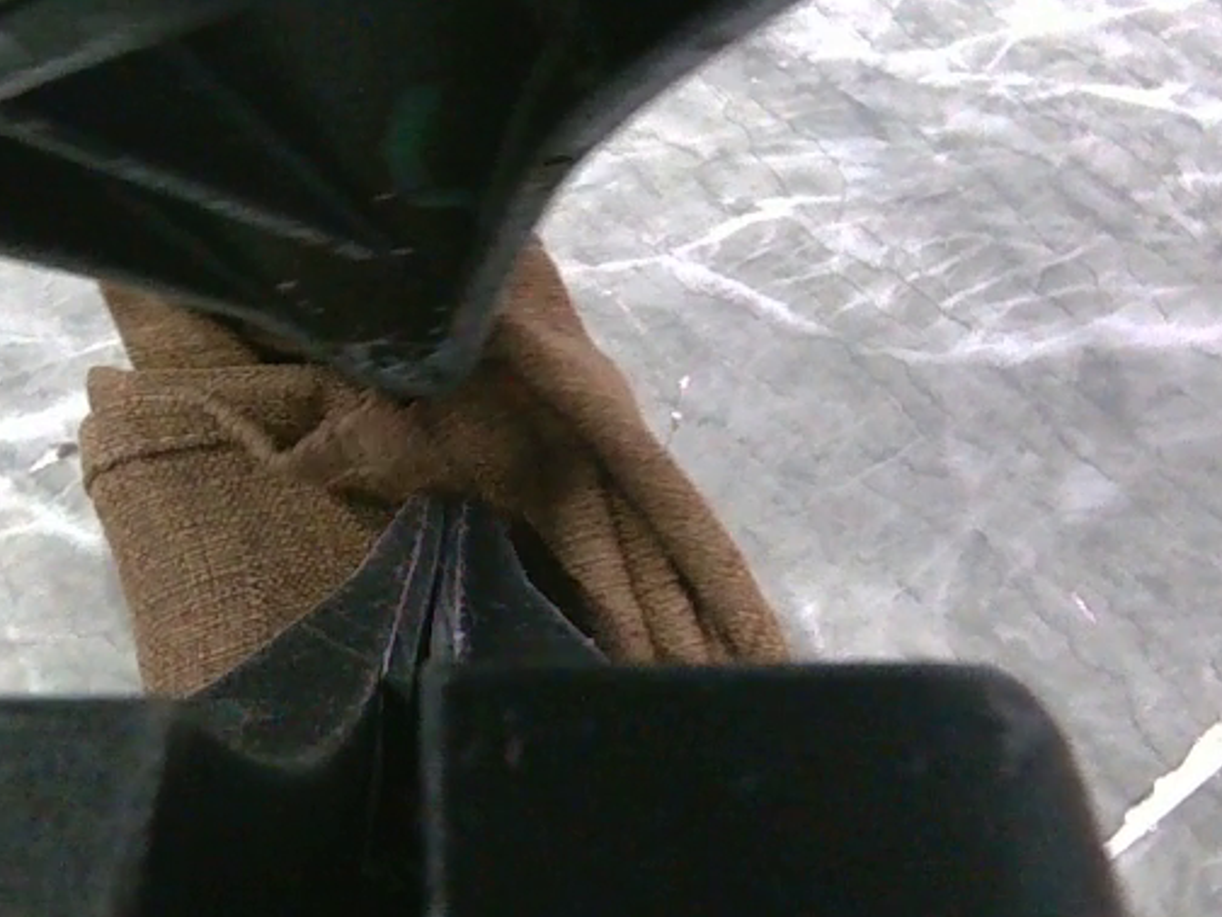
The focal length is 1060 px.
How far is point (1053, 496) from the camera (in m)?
0.164
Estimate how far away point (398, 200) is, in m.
0.098
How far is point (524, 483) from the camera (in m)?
0.149
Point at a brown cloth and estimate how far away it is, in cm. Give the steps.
Pixel: (258, 462)
Endpoints: (85, 484), (668, 452)
Size in pixels = √((668 − 85)² + (484 − 452)²) = 584 px
Physical size ≈ 8.8 cm
Distance from the camera = focal length × physical size ÷ size in pixels = 1060 × 8.8 ÷ 584 = 16.0 cm
